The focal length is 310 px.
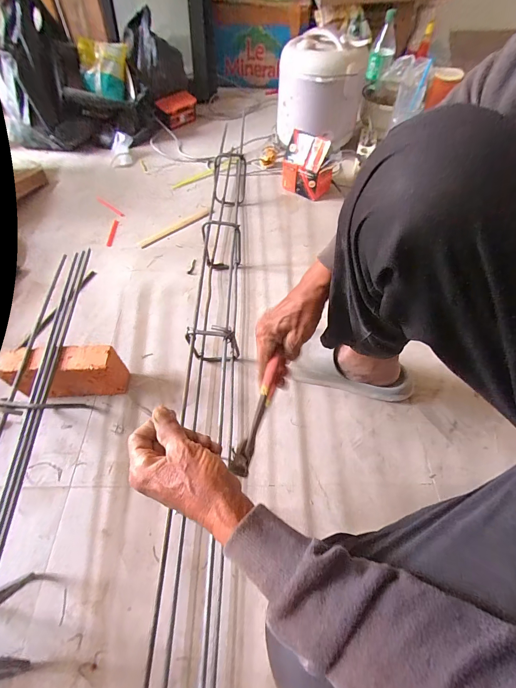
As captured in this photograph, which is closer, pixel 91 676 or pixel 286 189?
pixel 91 676

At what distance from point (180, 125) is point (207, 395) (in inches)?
42.47

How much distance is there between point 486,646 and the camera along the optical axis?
0.182 meters

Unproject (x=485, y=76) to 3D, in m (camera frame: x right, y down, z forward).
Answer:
(0.194, -0.226, 0.277)

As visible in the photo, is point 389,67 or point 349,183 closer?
point 349,183

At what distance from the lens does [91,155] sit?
1.069 m

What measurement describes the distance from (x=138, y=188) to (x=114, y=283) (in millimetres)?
415

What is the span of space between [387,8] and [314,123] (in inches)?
22.67

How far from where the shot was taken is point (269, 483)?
0.498 meters

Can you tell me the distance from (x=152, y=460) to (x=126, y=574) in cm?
28.4

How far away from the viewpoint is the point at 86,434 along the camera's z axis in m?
0.543

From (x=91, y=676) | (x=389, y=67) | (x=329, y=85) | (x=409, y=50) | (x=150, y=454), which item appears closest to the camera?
(x=150, y=454)

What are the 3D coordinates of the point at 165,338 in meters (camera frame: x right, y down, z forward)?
(-0.199, -0.009, 0.667)

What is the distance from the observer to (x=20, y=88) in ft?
3.138

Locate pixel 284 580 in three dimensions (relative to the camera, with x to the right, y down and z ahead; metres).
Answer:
(0.019, 0.168, 0.208)

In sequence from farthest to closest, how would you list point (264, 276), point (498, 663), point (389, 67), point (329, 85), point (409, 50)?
point (409, 50) > point (389, 67) > point (329, 85) > point (264, 276) > point (498, 663)

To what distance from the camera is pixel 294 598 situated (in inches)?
7.81

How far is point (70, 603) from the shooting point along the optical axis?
1.332 ft

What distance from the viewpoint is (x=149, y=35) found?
1.041 m

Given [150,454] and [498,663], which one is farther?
[150,454]

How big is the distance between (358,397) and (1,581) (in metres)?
0.626

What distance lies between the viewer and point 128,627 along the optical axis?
1.289 feet

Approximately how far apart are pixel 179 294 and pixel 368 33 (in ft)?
4.331
